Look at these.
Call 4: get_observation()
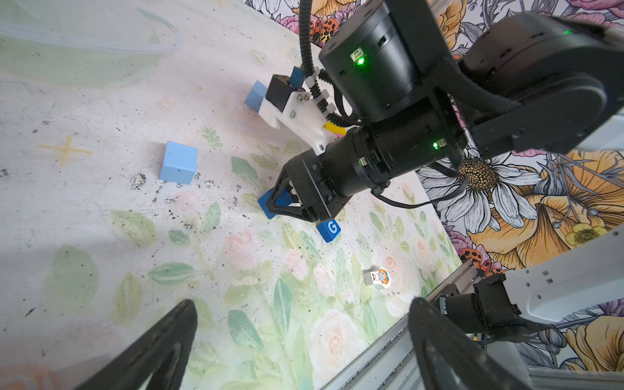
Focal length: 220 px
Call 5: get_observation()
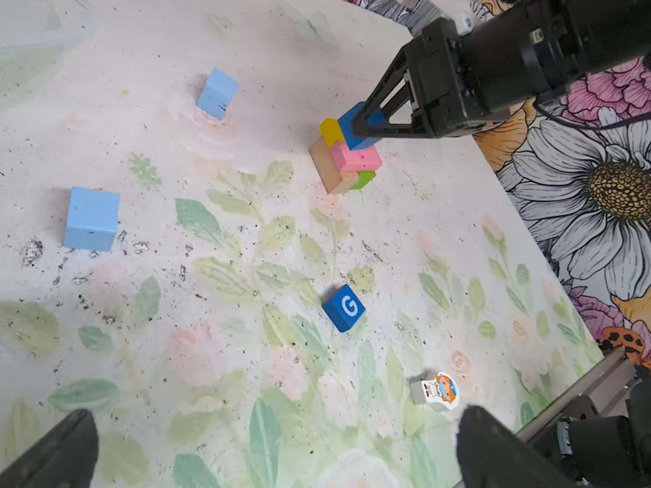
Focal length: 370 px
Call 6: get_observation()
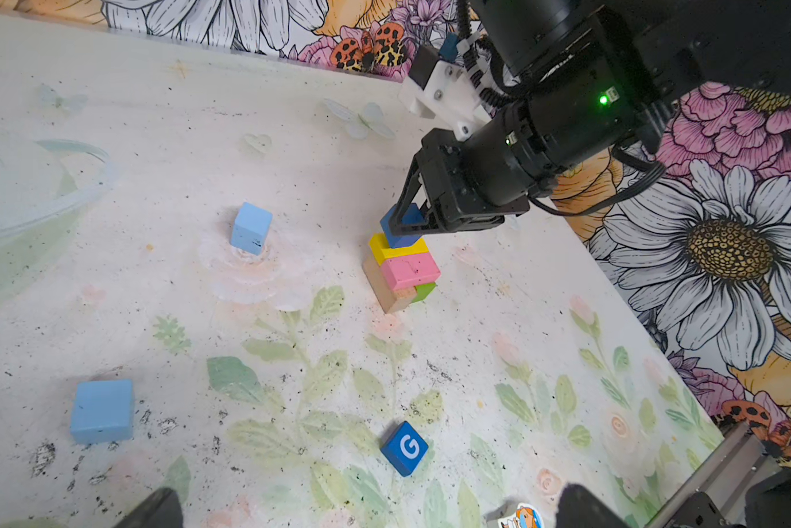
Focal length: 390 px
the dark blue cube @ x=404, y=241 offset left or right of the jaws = right by 1.4 inches
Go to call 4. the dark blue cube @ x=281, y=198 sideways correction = left by 1.1 inches
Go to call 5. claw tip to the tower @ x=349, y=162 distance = 13.2 inches
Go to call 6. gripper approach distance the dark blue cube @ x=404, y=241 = 12.1 inches
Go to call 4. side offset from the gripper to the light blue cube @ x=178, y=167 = left by 5.0 inches
